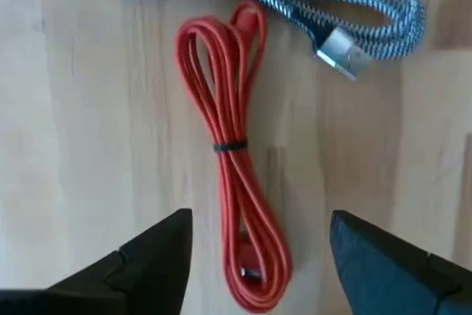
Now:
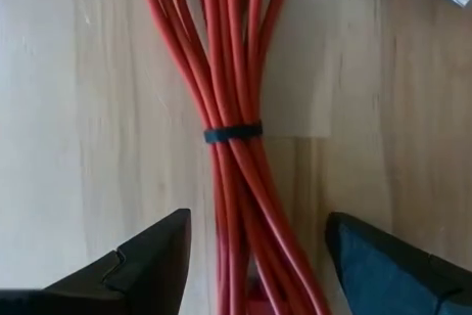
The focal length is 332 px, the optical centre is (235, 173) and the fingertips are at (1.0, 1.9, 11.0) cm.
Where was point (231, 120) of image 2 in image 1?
[229, 139]
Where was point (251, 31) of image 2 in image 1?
[240, 86]
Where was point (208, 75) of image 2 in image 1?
[215, 111]
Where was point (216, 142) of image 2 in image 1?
[220, 152]
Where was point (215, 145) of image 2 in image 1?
[219, 154]
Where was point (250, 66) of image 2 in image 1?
[240, 107]
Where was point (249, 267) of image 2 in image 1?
[240, 225]
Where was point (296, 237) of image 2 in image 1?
[268, 206]
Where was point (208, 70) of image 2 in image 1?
[217, 112]
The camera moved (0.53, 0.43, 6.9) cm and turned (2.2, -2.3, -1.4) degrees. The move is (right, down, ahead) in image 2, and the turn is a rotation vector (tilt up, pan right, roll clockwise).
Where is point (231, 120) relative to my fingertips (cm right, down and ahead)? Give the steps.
Same point in image 1: (229, 139)
Lens distortion: small
Corrected for the turn = (229, 139) rotated by (-2.2, 2.3, 1.4) degrees = (243, 152)
Shift in y = 152 − 120 = 32 px
Pixels from centre = 152 − 173 = -21 px
Depth = (focal length × move down − pixels from centre × move ahead) / shift = (332 × 0.43 − (-21) × 6.9) / 32 = (142.76 − (-144.9)) / 32 = 287.66 / 32 = 9.0 cm
Right of the camera = (x − centre x) × depth / focal length = (231 − 235) × 9.0 / 332 = -0.1 cm
Down from the camera = (y − centre y) × depth / focal length = (120 − 173) × 9.0 / 332 = -1.4 cm
From the fingertips = (right, down, depth) − fingertips = (-0.1, -1.4, 9.0) − (1.0, 1.9, 11.0) = (-1.1, -3.3, -2.0) cm
Would the fingertips close on that exact spot? no
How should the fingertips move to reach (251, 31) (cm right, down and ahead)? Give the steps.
Same point in image 1: (240, 86)
Lens distortion: small
Corrected for the turn = (240, 86) rotated by (-2.2, 2.3, 1.4) degrees = (255, 100)
Shift in y = 100 − 31 = 69 px
Pixels from centre = 100 − 173 = -73 px
Depth = (focal length × move down − pixels from centre × move ahead) / shift = (332 × 0.43 − (-73) × 6.9) / 69 = (142.76 − (-503.7)) / 69 = 646.46 / 69 = 9.4 cm
Right of the camera = (x − centre x) × depth / focal length = (251 − 235) × 9.4 / 332 = 0.5 cm
Down from the camera = (y − centre y) × depth / focal length = (31 − 173) × 9.4 / 332 = -4.0 cm
From the fingertips = (right, down, depth) − fingertips = (0.5, -4.0, 9.4) − (1.0, 1.9, 11.0) = (-0.5, -5.9, -1.6) cm
Would the fingertips close on that exact spot? no
